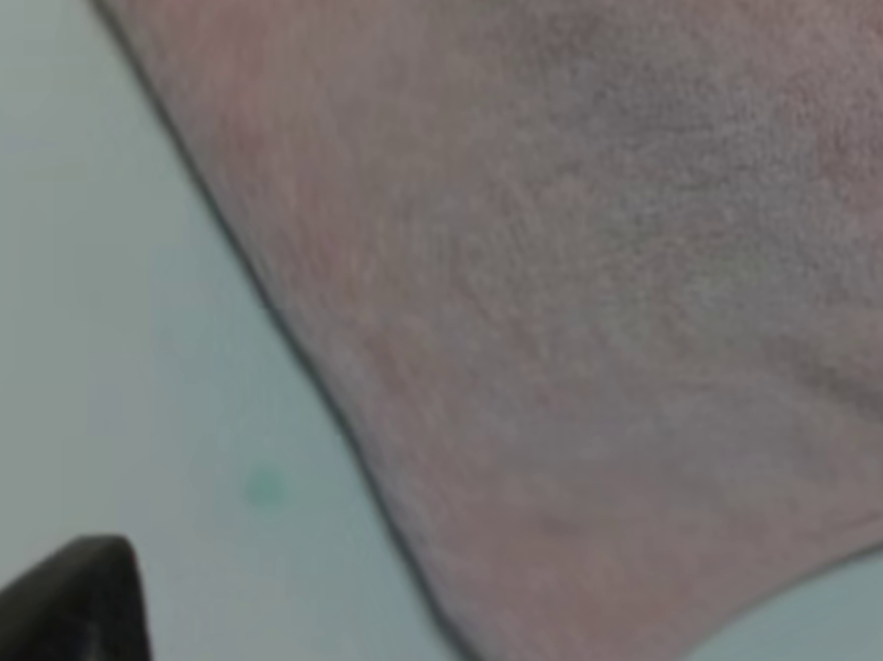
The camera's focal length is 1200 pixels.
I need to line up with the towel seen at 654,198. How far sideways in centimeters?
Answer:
1.4 cm right.
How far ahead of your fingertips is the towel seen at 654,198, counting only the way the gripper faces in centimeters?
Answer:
Approximately 14.2 cm.
